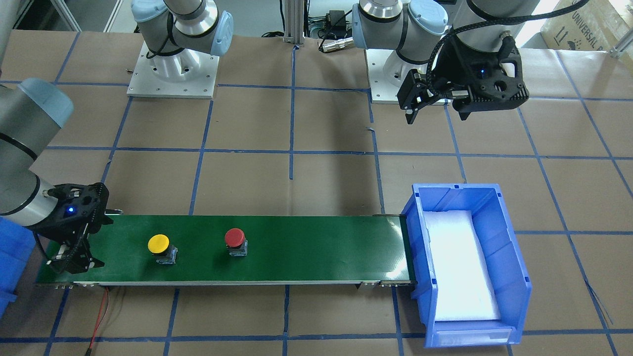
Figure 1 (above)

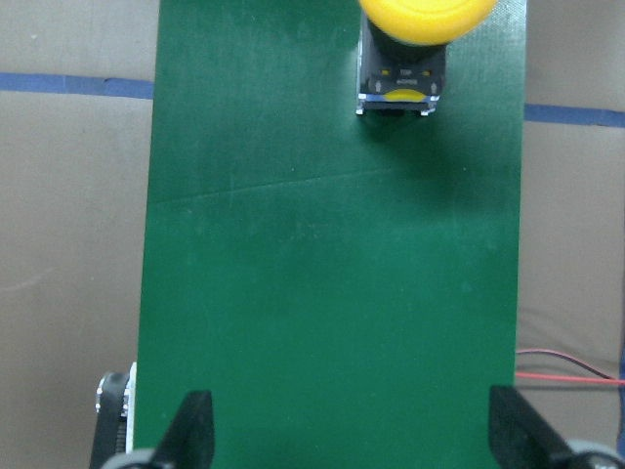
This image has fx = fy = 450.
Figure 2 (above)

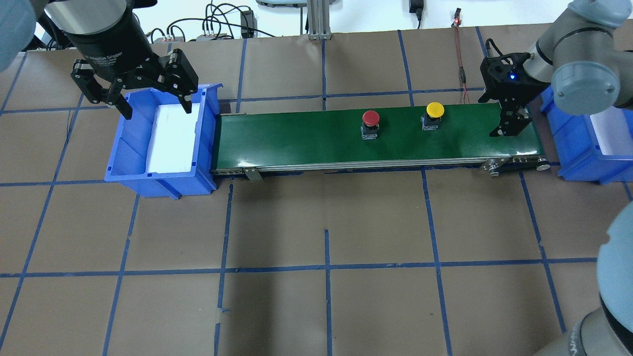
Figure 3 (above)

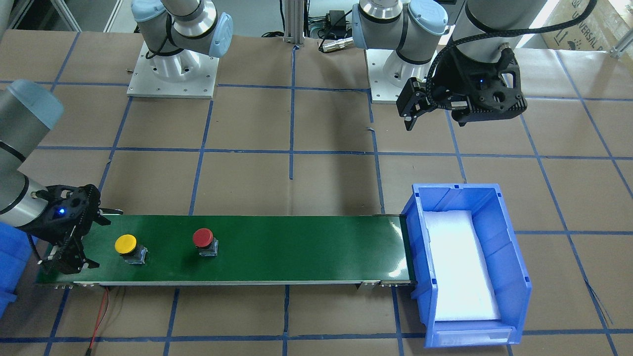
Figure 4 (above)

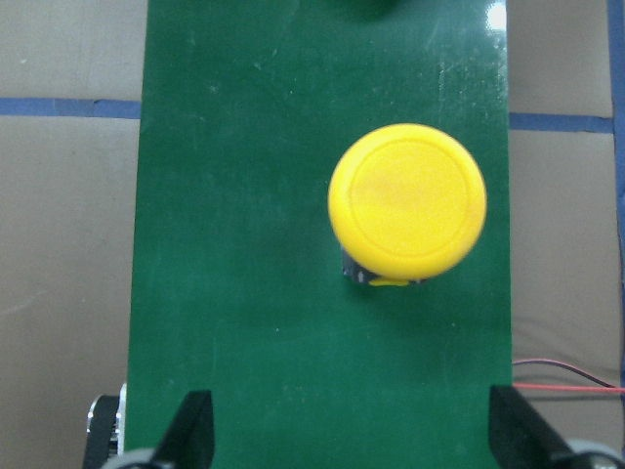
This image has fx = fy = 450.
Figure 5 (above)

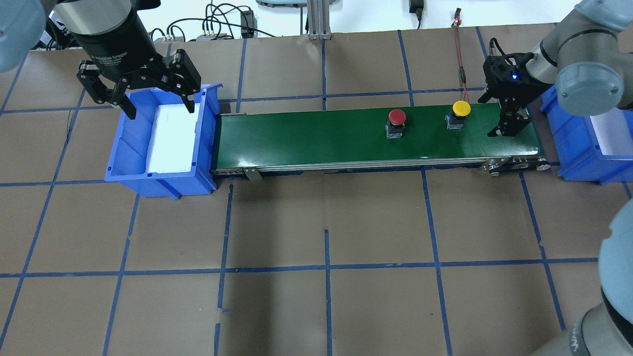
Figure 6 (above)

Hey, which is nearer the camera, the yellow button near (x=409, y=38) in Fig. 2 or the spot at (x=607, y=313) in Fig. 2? the yellow button near (x=409, y=38) in Fig. 2
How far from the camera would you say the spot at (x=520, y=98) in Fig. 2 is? That's 18.2 centimeters.
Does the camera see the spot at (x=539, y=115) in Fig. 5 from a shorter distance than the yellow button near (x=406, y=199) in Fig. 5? nope
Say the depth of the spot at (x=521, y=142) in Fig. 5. Maybe 25.9 centimeters.
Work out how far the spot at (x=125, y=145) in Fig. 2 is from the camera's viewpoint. About 25.1 centimeters.
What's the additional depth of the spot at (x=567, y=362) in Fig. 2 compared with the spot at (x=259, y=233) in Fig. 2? Looks like 7.5 centimeters.
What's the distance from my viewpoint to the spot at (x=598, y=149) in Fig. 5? The camera is 25.9 centimeters from the spot at (x=598, y=149) in Fig. 5.
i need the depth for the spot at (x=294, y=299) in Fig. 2 The spot at (x=294, y=299) in Fig. 2 sits about 17.8 centimeters away.
